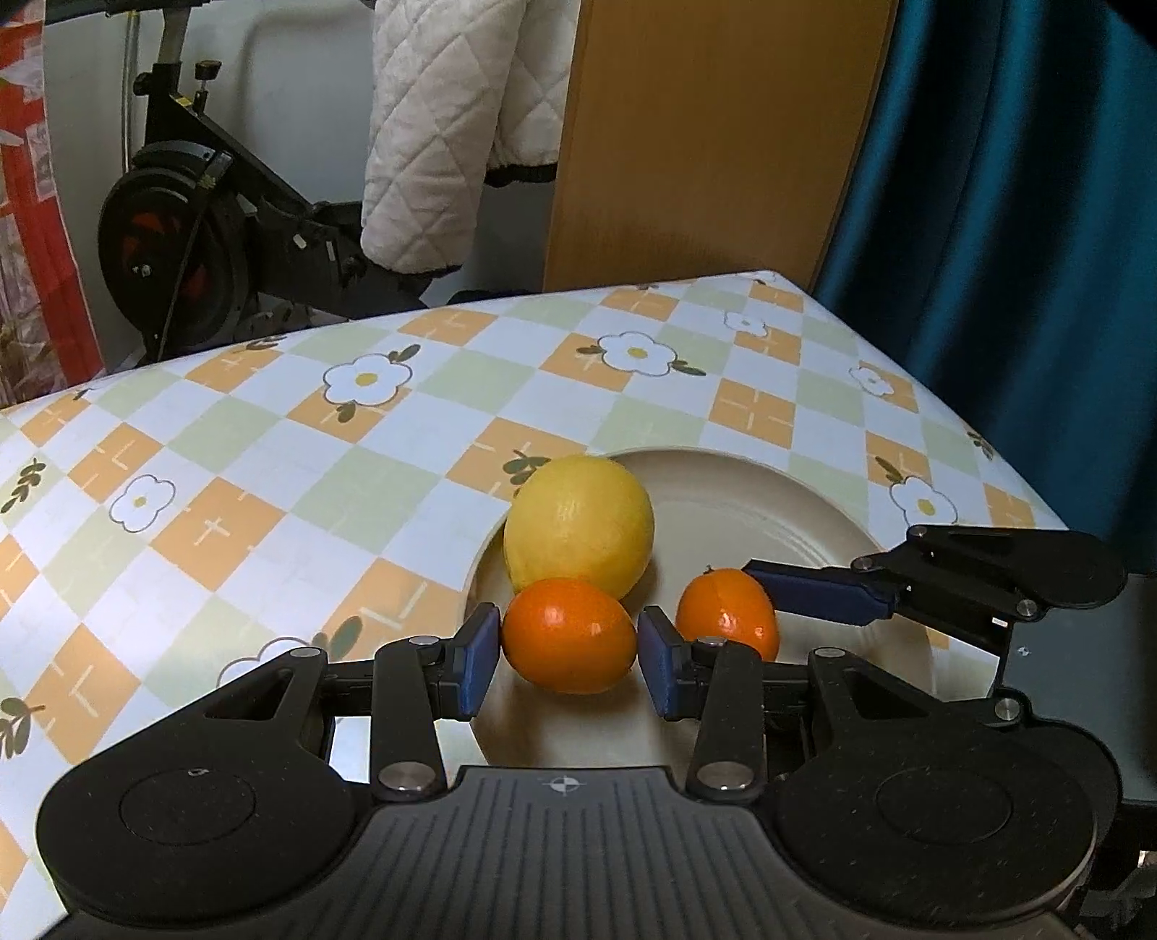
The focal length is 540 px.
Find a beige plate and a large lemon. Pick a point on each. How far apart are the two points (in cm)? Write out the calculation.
Beige plate: pixel (721, 510), depth ≈ 25.3 cm
Large lemon: pixel (580, 520), depth ≈ 18.3 cm
Gap across the image ≈ 6.9 cm
Depth gap = 25.3 − 18.3 = 7.0 cm
Straight-line distance = √(gap across the image² + depth gap²) = √(6.9² + 7.0²) = 9.8 cm
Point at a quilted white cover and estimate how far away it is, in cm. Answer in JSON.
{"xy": [468, 77], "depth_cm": 49.6}
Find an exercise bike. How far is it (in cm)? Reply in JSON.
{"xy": [199, 230], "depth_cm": 78.4}
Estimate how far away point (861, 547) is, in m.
0.228
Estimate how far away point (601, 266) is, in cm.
56.6
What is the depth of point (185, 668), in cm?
17.2
